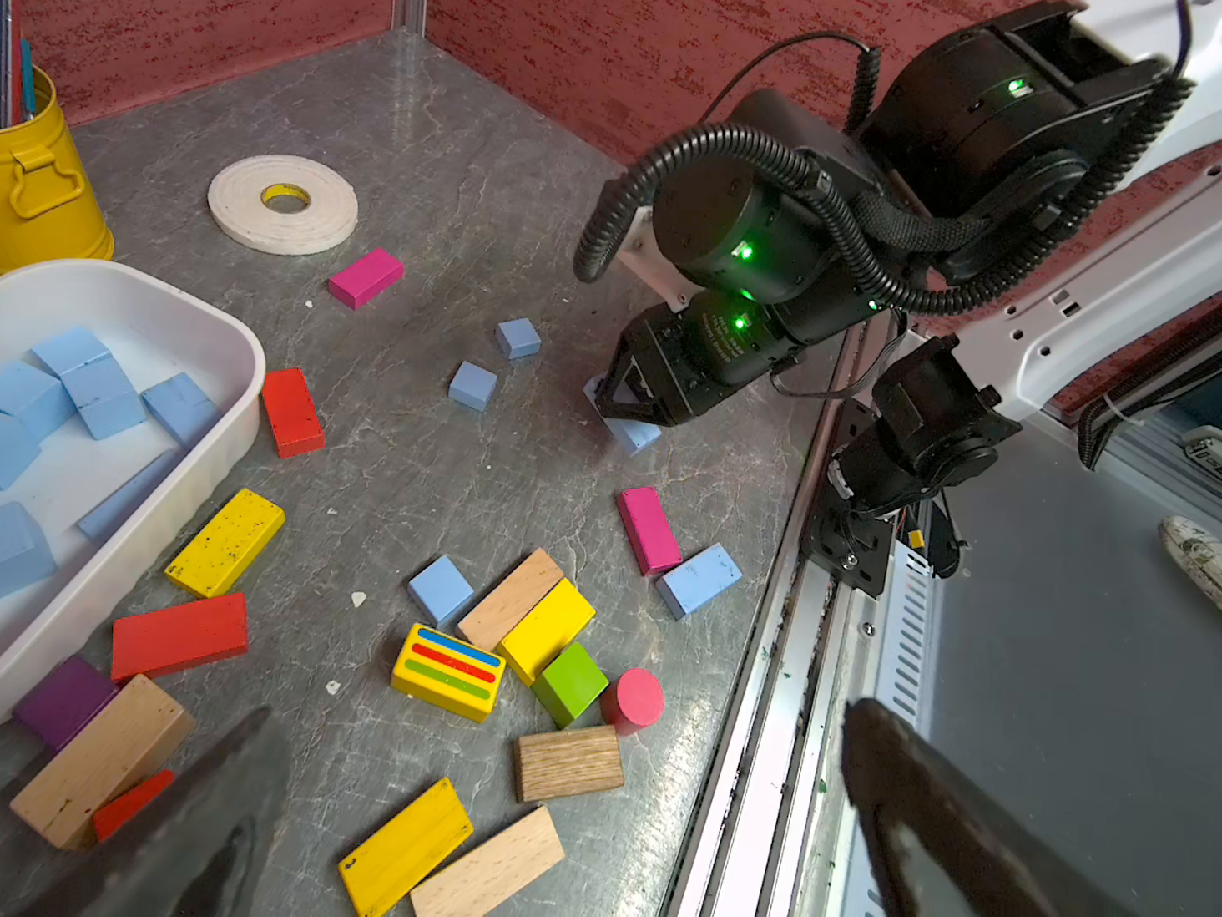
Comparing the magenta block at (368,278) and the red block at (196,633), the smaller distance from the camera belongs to the red block.
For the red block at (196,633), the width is 3 centimetres.
